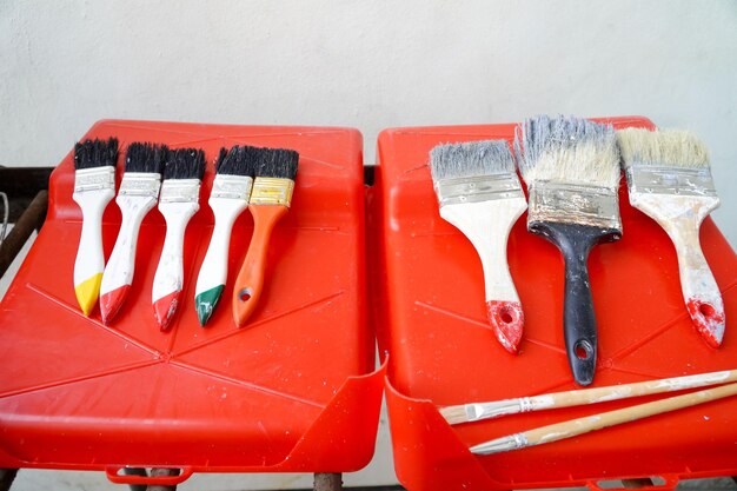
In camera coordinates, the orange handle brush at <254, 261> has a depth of 0.676 metres.
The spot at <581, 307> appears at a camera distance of 0.635 metres.
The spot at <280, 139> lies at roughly 0.815 metres from the camera.
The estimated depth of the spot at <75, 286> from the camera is 0.670 metres.
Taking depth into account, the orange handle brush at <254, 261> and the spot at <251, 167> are 0.114 metres apart.
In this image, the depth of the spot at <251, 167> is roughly 0.738 metres.
